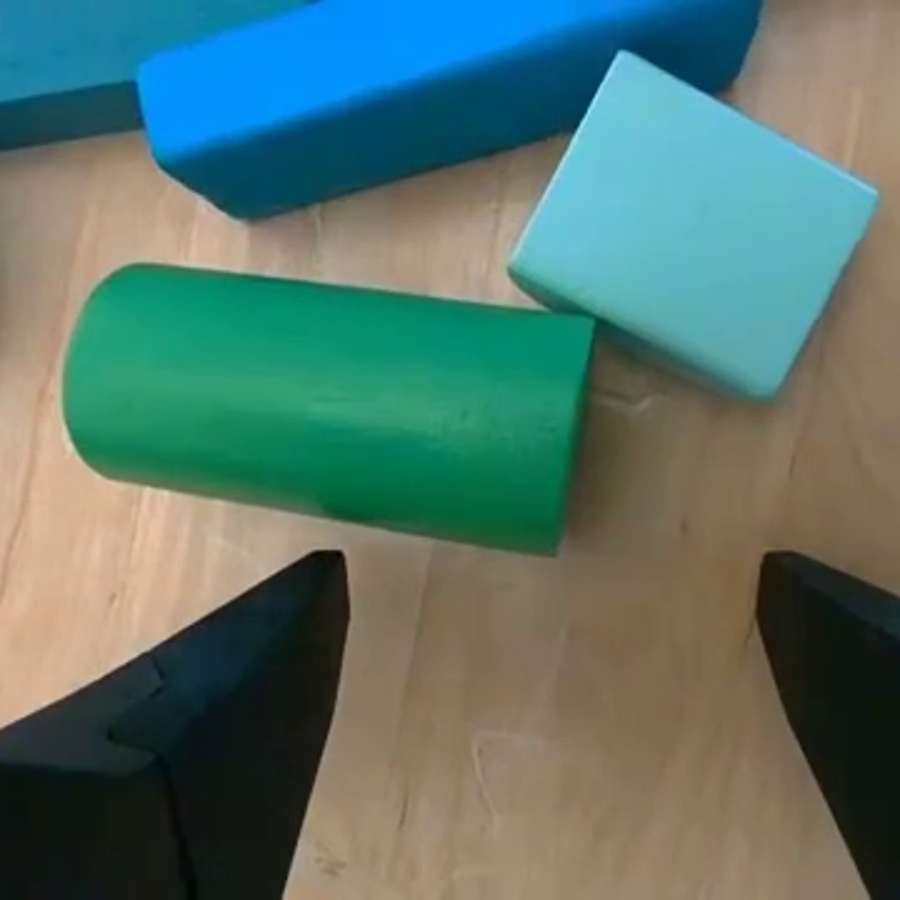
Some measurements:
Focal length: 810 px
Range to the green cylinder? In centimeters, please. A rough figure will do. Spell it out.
nine centimetres
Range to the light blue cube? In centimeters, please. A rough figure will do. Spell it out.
ten centimetres
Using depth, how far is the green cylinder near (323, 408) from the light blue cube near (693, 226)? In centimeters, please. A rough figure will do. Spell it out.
five centimetres
